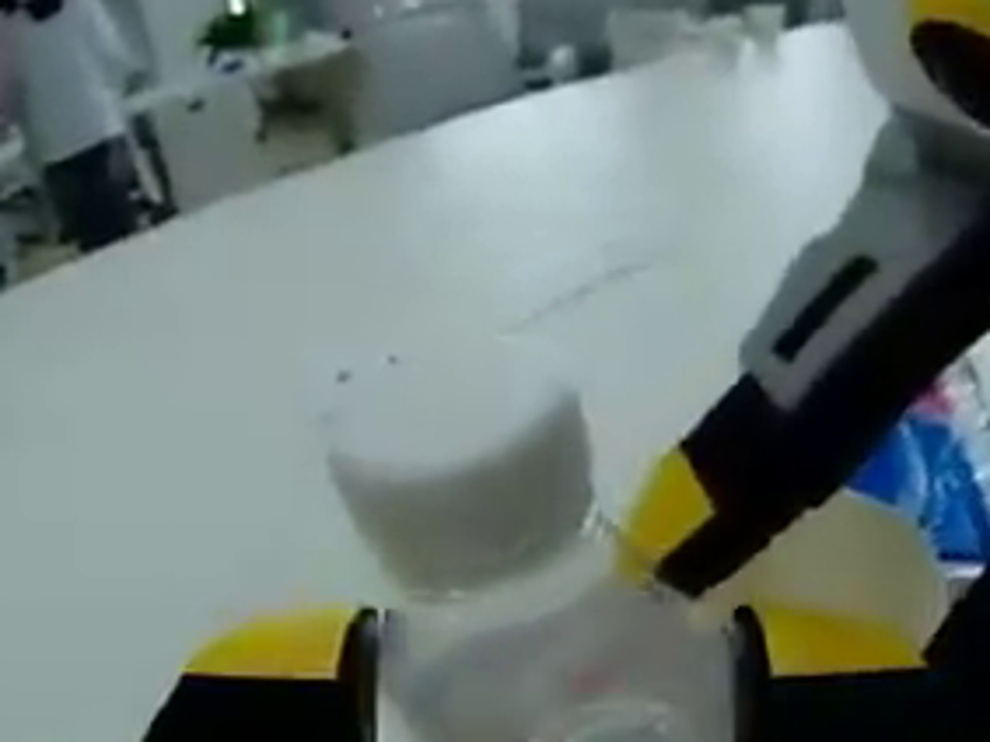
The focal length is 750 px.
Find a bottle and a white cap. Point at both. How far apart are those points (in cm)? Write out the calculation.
Bottle: at (564, 691), depth ≈ 8.9 cm
White cap: at (453, 449), depth ≈ 8.5 cm
Gap in the image plane ≈ 3.7 cm
Depth gap = 8.9 - 8.5 = 0.4 cm
Straight-line distance = √(gap in the image plane² + depth gap²) = √(3.7² + 0.4²) = 3.7 cm
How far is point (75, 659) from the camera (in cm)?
26.1
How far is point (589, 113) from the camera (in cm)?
100.4
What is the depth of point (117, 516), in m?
0.354
